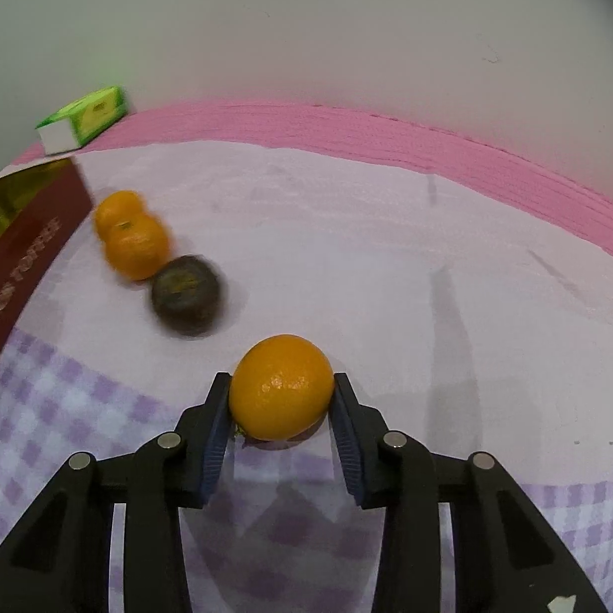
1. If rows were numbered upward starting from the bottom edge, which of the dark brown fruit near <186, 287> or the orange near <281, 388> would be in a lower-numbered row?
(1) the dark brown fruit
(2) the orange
2
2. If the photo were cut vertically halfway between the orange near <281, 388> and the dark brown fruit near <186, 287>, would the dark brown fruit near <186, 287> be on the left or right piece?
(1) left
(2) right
1
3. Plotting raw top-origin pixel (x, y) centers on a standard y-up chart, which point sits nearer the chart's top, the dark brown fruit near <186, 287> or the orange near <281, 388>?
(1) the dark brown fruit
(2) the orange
2
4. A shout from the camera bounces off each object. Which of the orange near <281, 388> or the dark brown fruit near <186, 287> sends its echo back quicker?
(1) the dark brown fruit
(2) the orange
2
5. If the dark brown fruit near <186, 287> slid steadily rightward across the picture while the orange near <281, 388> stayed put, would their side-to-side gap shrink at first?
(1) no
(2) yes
2
